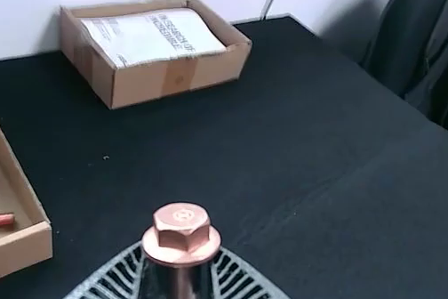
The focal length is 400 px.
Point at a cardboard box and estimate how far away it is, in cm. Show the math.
Position in the image: (143, 82)
Edges: (69, 59), (250, 44)
Size in the image = √((250 - 69)² + (59 - 44)²) = 182 px
Real size ≈ 19.1 cm
Distance = focal length · real size / size in the image = 400 · 19.1 / 182 = 42.0 cm
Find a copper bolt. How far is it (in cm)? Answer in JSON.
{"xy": [182, 241], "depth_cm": 10.9}
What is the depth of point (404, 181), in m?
0.463
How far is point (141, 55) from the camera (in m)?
0.385
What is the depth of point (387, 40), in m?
0.694
